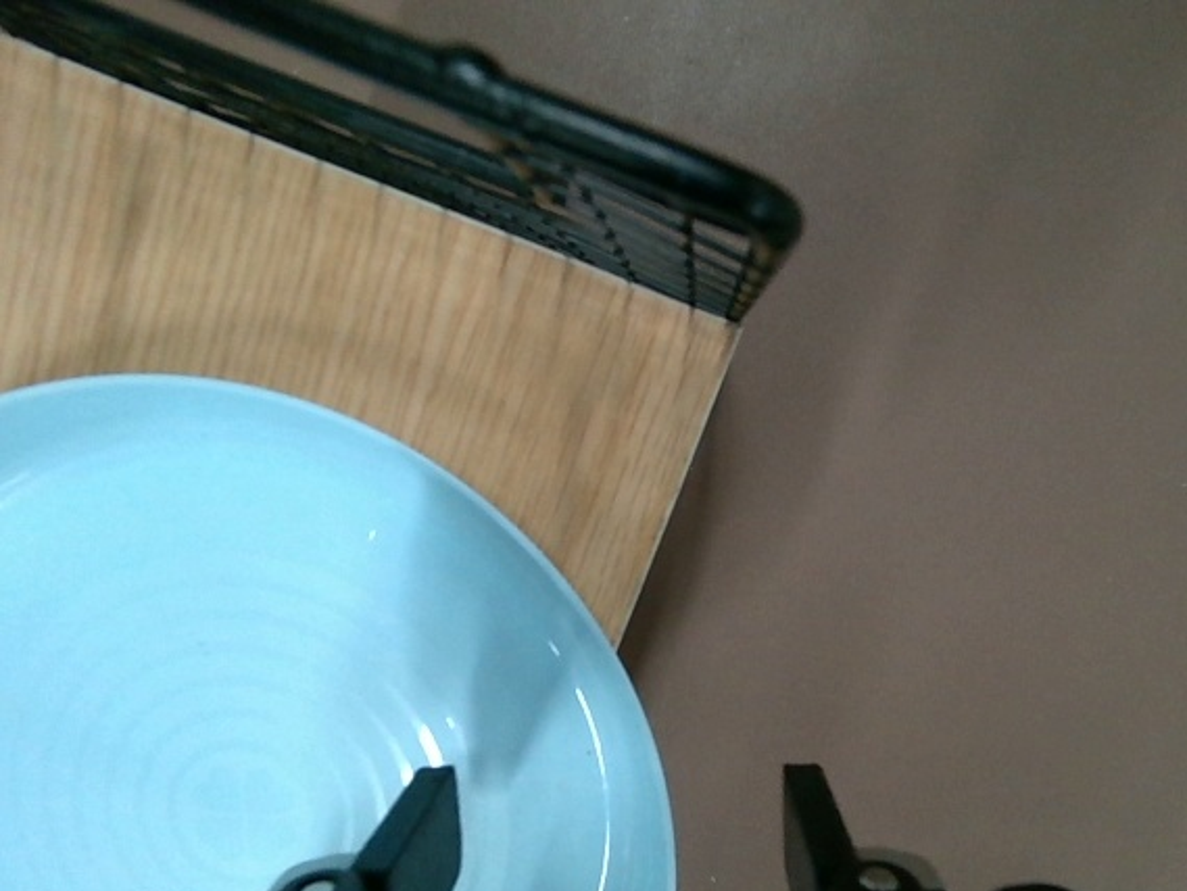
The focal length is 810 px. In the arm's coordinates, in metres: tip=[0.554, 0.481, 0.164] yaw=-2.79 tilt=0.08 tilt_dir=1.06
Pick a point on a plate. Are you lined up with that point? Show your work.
Plate: pixel (265, 616)
Spot straight below the gripper: (619, 798)
Gap right in the picture ≈ -0.069 m
Gap up in the picture ≈ 0.039 m
Picture right, in the arm's axes = (cos(yaw), sin(yaw)) = (cos(-2.79), sin(-2.79)) = (-0.939, -0.344)
Picture up, in the arm's axes = (-sin(yaw), cos(yaw)) = (0.344, -0.939)
Move = gap right × picture right + gap up × picture up = -0.069 × (-0.939, -0.344) + 0.039 × (0.344, -0.939) = (0.078, -0.013) m
Goal = tip + move = (0.554, 0.481) + (0.078, -0.013) = (0.632, 0.468) m
Length of the move = √(0.078² + (-0.013)²) = 0.079 m
Lined up (within 0.02 m)? 0.079 ≥ 0.02, so no
